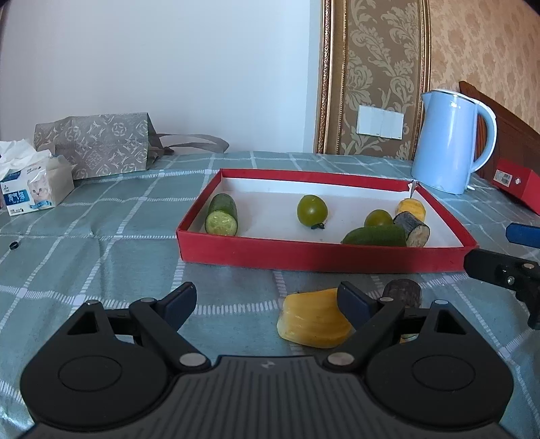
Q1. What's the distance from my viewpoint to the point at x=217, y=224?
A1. 9.7 inches

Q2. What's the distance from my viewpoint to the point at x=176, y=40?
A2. 22.2 inches

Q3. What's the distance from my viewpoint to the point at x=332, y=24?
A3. 20.3 inches

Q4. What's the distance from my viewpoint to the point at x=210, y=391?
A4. 1.9 inches

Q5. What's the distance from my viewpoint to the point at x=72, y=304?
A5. 6.3 inches

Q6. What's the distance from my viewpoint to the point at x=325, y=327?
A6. 5.6 inches

